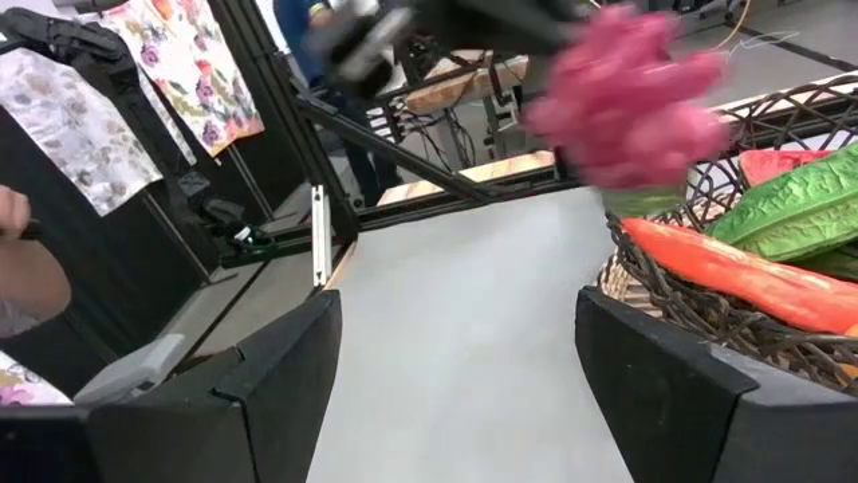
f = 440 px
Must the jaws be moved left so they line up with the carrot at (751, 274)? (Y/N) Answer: N.
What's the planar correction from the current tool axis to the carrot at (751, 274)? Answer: 179 mm right / 53 mm down.
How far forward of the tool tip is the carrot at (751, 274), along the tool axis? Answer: 133 mm forward.
